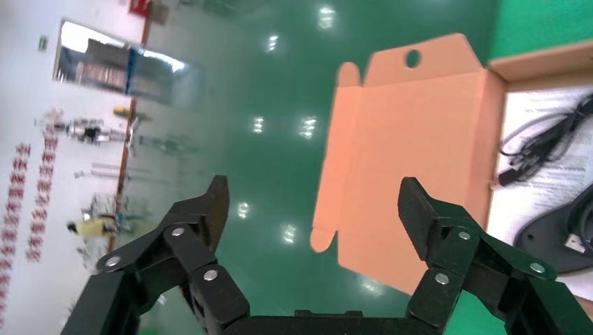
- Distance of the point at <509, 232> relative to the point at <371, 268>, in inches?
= 6.9
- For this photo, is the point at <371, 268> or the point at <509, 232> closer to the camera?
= point at <509, 232>
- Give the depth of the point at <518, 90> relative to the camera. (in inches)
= 12.7
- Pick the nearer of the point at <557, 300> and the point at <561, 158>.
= point at <557, 300>
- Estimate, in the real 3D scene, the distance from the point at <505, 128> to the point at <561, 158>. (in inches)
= 2.3
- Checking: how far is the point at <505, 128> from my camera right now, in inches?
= 12.9
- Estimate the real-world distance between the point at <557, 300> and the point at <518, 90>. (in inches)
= 12.5
